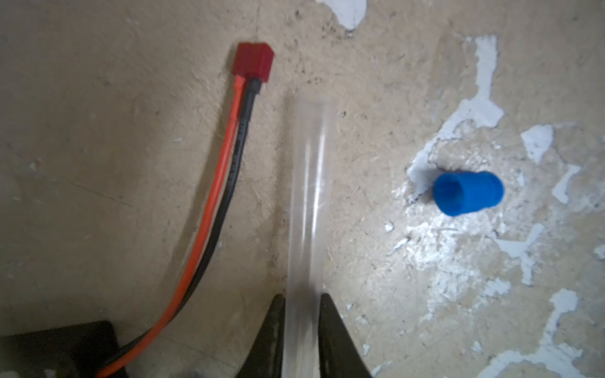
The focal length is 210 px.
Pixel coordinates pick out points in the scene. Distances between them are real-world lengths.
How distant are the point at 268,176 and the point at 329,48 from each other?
53 millimetres

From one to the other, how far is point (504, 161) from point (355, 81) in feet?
0.23

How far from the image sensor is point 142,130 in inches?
3.40

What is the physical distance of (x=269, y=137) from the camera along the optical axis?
0.09 metres

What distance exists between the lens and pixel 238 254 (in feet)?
0.31

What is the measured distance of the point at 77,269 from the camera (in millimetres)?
94

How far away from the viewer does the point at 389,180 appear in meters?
0.09

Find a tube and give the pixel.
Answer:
(309,183)

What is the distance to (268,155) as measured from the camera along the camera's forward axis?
88 millimetres

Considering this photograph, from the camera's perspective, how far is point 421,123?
3.46 inches

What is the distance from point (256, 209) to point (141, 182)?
0.160 feet

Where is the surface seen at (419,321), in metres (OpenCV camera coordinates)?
(0.056, 0.060, 0.100)

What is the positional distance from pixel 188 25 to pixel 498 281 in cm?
16.8

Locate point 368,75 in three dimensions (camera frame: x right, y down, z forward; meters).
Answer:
(0.027, -0.041, 0.085)

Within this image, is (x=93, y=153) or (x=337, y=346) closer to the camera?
(x=337, y=346)

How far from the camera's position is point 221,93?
85 mm
